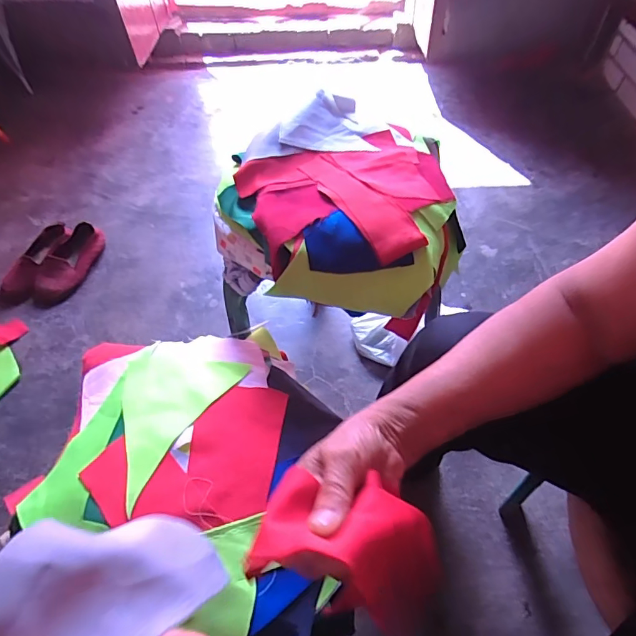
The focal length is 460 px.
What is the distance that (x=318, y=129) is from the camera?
2.031 ft

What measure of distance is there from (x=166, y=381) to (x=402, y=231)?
0.314 metres

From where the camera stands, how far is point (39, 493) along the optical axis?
46.0 cm

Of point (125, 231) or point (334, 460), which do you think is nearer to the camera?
point (334, 460)

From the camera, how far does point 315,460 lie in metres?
0.310

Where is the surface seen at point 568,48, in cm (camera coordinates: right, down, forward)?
(81.0, -87.1, 144.6)

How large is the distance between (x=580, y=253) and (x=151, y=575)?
1.159 metres

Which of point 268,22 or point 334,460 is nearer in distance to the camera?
point 334,460

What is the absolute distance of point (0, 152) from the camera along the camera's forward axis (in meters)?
1.370

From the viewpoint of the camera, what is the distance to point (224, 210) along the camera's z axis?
0.566m

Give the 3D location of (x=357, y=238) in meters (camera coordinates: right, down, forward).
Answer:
(0.045, -0.089, 0.507)

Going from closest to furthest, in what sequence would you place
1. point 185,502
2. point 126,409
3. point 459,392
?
1. point 459,392
2. point 185,502
3. point 126,409

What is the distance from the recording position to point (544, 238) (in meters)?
1.128

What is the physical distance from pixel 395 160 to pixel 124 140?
117.4 cm

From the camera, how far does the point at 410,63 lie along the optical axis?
1728 mm

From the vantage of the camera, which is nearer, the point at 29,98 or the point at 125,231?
the point at 125,231

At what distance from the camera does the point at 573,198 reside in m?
1.192

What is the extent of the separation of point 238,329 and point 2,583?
0.410 m

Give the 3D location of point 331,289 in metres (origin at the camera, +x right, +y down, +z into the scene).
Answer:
(0.015, -0.032, 0.500)

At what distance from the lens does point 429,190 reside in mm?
573

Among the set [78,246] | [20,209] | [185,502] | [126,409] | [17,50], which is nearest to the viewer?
[185,502]

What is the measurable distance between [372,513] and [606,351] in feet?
0.741

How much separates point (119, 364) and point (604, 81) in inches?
69.38
